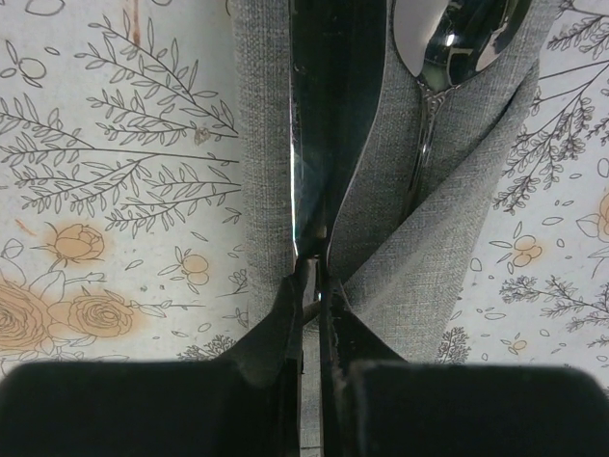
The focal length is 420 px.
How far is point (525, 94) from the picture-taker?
13.1 centimetres

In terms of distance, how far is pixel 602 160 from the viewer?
159 millimetres

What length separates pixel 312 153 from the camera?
13.0 cm

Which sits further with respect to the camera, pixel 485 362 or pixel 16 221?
pixel 485 362

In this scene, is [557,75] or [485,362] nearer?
[557,75]

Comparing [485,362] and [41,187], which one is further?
[485,362]

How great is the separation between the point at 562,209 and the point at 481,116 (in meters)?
0.071

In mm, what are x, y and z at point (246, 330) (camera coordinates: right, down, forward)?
(-27, 48, 196)

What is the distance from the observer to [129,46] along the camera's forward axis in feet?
0.408

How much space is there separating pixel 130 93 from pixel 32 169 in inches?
1.79

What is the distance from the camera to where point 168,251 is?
6.57 inches

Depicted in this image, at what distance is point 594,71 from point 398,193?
78 millimetres

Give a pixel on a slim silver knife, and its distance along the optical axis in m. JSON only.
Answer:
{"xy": [322, 124], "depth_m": 0.127}

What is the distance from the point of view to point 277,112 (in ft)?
0.396

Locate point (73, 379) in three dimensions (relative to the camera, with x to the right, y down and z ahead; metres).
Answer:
(-0.018, 0.012, 0.033)

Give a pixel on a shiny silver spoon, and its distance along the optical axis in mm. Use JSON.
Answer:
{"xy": [455, 36], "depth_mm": 121}

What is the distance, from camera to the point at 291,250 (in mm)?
142

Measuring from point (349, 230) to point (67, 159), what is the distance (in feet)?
0.332

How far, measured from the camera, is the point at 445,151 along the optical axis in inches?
5.50
